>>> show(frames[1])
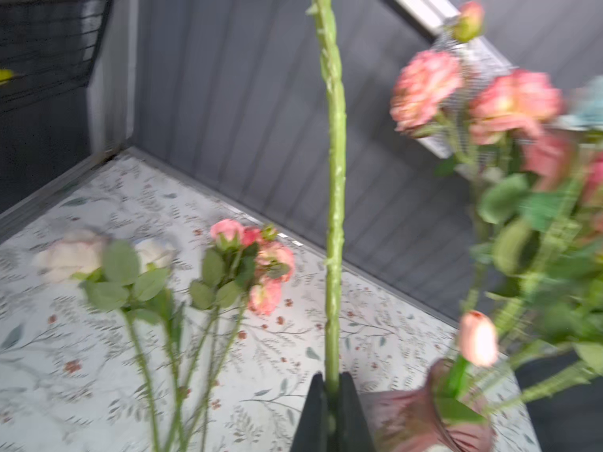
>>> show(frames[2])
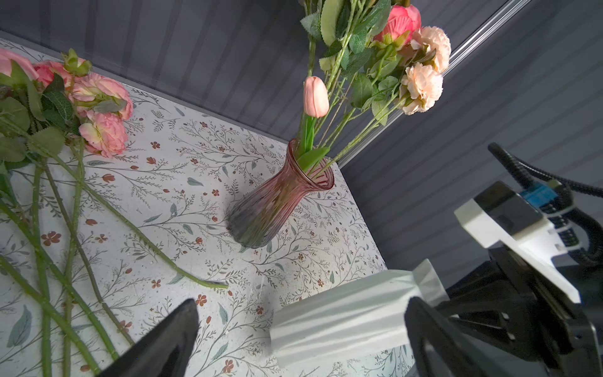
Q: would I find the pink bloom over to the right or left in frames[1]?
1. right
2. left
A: 1
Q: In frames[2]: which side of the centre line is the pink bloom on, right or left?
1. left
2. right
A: 1
